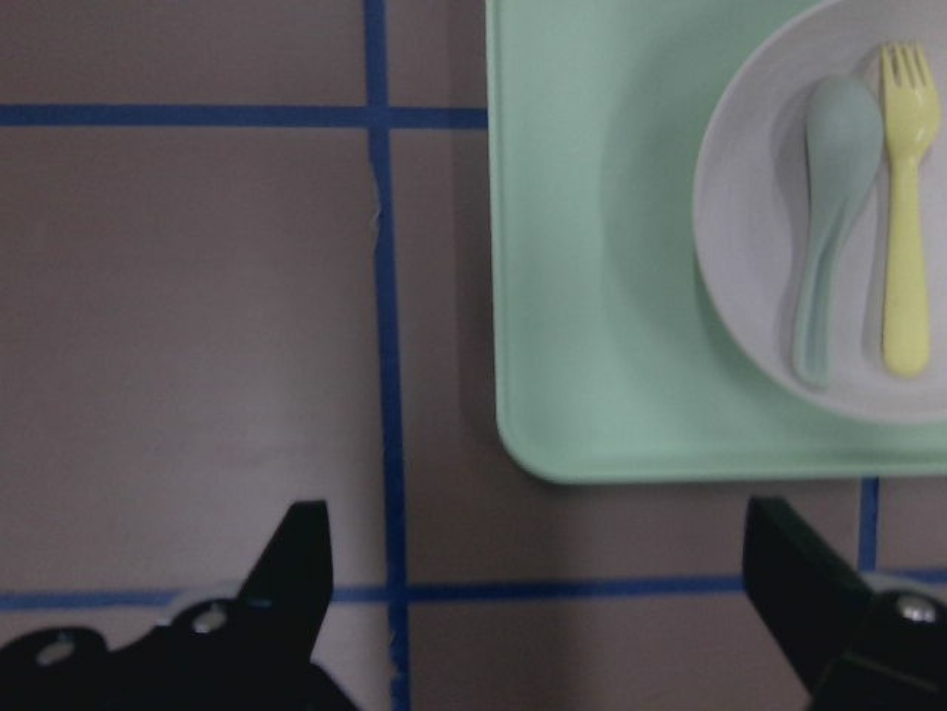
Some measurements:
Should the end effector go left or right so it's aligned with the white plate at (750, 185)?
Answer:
Right
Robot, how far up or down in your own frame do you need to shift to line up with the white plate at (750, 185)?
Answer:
Up 81 millimeters
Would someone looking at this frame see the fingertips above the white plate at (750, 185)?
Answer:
No
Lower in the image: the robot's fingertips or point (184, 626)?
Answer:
Point (184, 626)
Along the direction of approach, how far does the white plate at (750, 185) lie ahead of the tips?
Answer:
About 195 millimeters
